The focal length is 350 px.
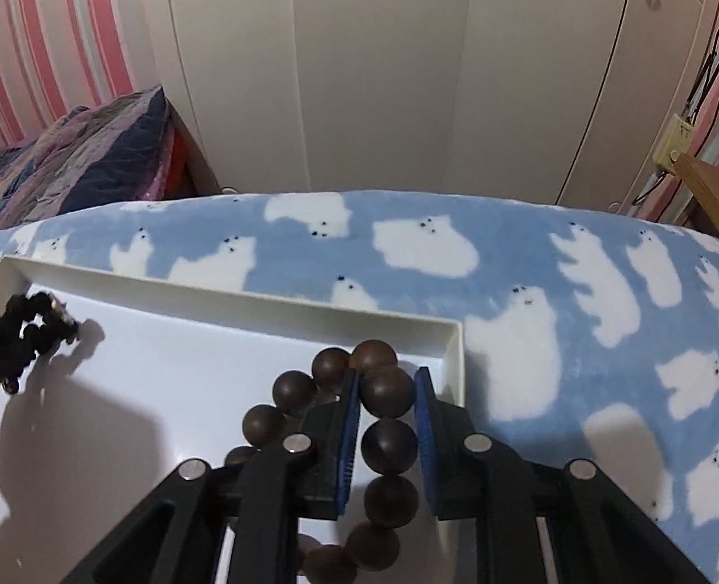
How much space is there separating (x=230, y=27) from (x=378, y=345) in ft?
2.865

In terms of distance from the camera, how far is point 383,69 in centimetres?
71.9

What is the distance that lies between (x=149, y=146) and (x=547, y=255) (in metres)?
0.906

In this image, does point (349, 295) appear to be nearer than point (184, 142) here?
Yes

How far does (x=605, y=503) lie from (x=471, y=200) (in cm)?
20.6

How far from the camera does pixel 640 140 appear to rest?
0.738 metres

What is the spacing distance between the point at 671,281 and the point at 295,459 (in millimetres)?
266

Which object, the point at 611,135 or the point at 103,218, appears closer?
the point at 103,218

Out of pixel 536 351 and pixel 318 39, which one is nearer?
pixel 536 351

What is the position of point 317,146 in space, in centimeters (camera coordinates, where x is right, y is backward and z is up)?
(-12.3, -90.9, 40.7)

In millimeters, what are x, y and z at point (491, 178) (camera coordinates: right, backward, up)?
(395, -960, 344)

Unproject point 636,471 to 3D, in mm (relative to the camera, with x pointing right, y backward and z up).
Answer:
(137, -115, -92)

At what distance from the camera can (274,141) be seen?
2.943 feet

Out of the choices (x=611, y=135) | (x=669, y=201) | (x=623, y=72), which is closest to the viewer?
(x=623, y=72)

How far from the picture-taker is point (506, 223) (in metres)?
0.207

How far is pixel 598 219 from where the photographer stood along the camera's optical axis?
212mm

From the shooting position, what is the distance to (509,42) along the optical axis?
616 mm

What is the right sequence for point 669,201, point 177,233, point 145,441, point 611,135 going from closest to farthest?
point 145,441 → point 177,233 → point 669,201 → point 611,135

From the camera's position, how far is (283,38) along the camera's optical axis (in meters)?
0.650

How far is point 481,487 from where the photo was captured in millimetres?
63

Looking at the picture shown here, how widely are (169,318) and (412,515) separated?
0.153 metres

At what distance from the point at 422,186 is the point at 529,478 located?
1.033m

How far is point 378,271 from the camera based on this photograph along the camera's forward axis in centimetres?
18.8
